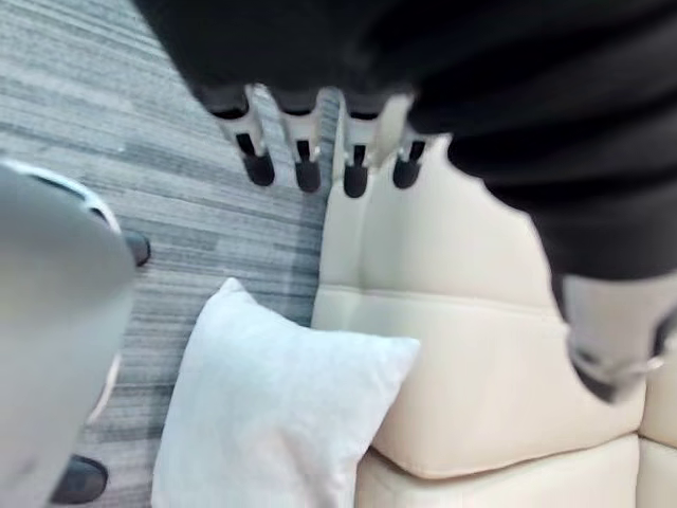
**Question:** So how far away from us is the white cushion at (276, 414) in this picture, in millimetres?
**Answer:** 320 millimetres

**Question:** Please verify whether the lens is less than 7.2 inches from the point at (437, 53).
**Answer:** yes

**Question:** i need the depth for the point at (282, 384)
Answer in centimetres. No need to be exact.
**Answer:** 33 centimetres

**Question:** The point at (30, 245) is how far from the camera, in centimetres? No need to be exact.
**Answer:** 15 centimetres

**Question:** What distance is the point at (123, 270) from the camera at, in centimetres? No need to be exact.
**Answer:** 21 centimetres

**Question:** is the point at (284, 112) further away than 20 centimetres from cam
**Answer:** no

